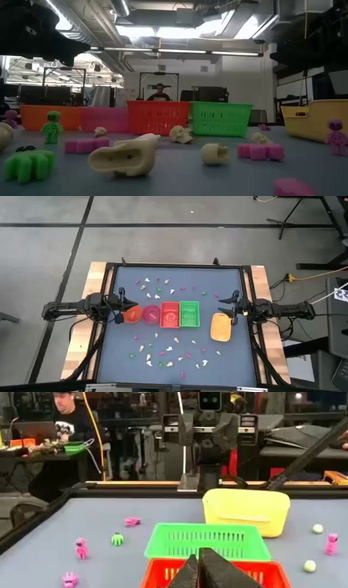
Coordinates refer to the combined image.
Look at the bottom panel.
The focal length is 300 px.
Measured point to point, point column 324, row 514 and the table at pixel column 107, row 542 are 0.46 m apart.
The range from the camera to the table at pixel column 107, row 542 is 0.53 m.
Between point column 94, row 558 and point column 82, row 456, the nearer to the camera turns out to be point column 94, row 558.
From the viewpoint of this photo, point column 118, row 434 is 3.41 m away.
